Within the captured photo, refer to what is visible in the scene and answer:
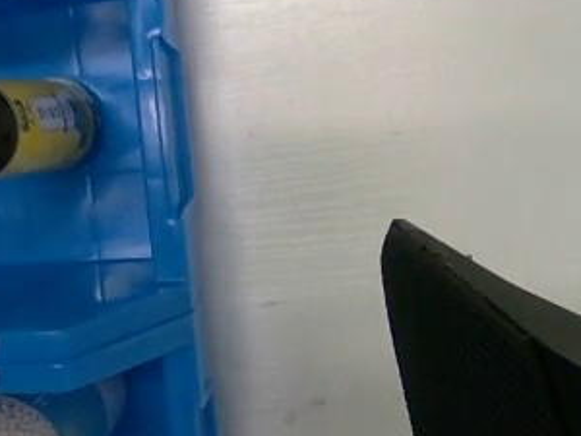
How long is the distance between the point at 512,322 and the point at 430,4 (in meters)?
0.27

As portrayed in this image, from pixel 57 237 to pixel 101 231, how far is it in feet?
0.08

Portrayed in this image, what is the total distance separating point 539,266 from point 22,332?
231mm

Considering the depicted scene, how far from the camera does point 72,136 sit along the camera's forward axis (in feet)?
1.03

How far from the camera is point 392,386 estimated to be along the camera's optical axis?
1.226ft

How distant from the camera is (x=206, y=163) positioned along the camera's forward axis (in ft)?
1.18

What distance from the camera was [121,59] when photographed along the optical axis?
35.1 cm

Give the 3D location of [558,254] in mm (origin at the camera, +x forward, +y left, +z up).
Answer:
(362, -120, -16)

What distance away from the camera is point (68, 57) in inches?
13.85

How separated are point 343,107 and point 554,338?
26.9 centimetres

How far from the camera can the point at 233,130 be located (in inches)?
14.09

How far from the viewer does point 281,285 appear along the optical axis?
14.50 inches

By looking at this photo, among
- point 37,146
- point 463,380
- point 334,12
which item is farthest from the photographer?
point 334,12

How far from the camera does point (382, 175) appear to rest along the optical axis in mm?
359

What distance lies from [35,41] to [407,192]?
19.1 cm

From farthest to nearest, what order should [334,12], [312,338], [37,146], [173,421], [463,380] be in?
[312,338]
[334,12]
[173,421]
[37,146]
[463,380]

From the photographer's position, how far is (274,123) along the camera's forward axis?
14.05 inches

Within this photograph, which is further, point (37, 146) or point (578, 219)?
point (578, 219)

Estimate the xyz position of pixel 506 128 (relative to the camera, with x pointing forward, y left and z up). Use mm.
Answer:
(354, -96, 41)

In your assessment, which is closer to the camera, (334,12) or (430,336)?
(430,336)

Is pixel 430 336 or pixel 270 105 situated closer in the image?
pixel 430 336

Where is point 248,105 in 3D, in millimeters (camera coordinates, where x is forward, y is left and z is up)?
(356, 20, 53)

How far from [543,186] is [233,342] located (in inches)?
6.31
